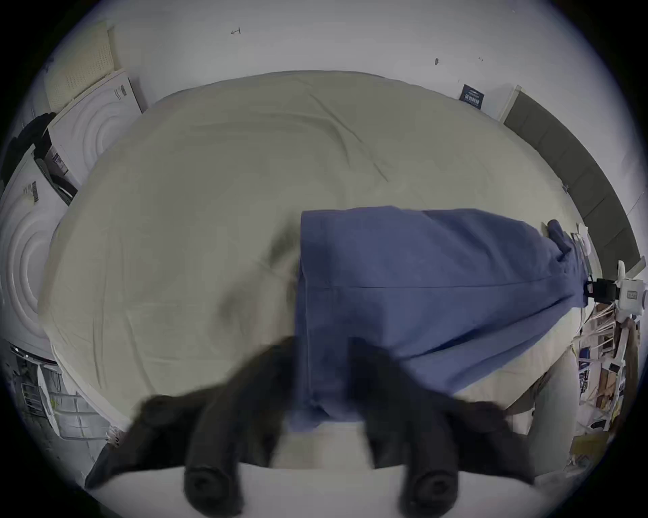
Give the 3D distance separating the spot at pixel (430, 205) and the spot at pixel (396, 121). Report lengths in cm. 23.7 cm
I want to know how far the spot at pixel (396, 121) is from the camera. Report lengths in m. 0.304 m
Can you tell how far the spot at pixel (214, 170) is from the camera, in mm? 210 mm
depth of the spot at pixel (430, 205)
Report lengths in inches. 8.1 in
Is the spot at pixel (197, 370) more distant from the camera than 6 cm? yes
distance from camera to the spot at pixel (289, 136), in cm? 24.5 cm
